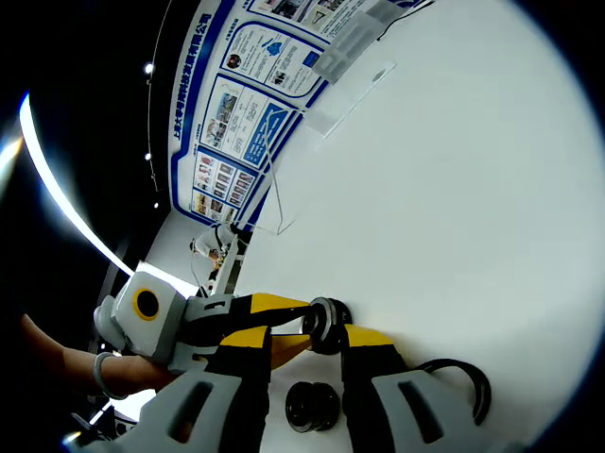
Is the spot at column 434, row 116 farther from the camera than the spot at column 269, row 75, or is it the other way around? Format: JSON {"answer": "spot at column 269, row 75"}
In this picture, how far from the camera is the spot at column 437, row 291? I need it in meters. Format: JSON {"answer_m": 0.08}
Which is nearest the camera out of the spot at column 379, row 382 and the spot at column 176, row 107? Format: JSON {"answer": "spot at column 379, row 382"}
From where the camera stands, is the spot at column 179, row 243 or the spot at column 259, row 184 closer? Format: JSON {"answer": "spot at column 259, row 184"}
